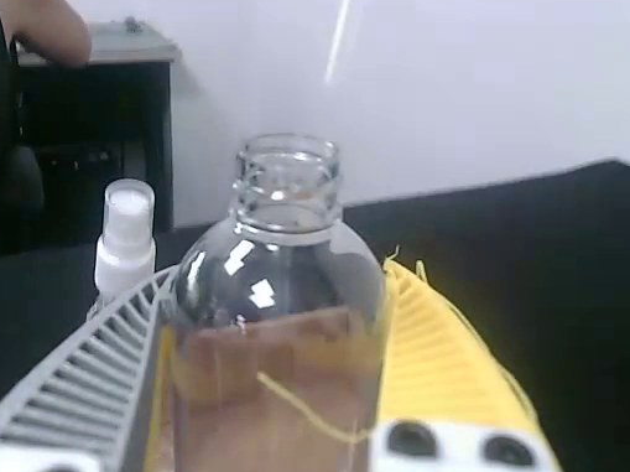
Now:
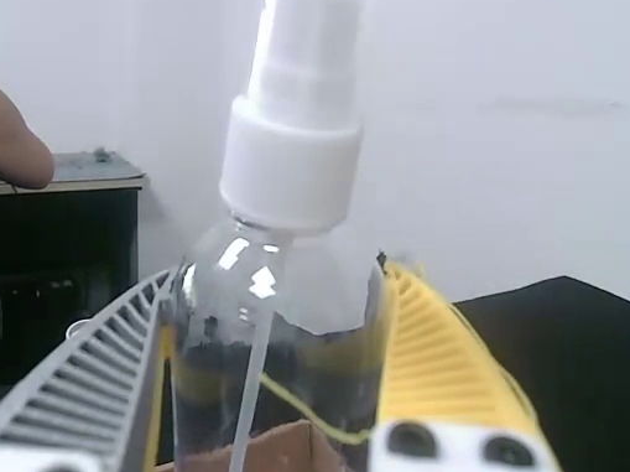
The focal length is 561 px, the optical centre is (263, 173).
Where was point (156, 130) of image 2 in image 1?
[187, 0]
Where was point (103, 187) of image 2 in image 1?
[135, 60]
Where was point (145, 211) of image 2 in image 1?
[178, 85]
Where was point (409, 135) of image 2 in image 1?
[461, 5]
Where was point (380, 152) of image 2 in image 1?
[427, 25]
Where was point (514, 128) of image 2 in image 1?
out of view
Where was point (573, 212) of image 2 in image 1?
out of view
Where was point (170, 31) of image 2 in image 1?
out of view
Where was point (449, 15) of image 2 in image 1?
out of view
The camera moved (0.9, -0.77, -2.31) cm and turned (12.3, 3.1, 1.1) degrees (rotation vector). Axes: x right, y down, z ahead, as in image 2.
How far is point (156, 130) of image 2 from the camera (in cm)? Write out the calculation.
Match in image 1: (187, 0)
Lens distortion: small
With the camera's turn undone = (187, 0) rotated by (-12.3, -3.1, -1.1) degrees = (157, 126)
Shift in y = 126 - 130 = -4 px, too small to triangulate
Depth by eye ≈ 185.2 cm
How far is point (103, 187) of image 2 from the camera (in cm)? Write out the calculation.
Match in image 1: (135, 60)
Lens distortion: small
With the camera's turn undone = (135, 60) rotated by (-12.3, -3.1, -1.1) degrees = (104, 184)
Shift in y = 184 - 187 = -3 px, too small to triangulate
Depth by eye ≈ 166.7 cm
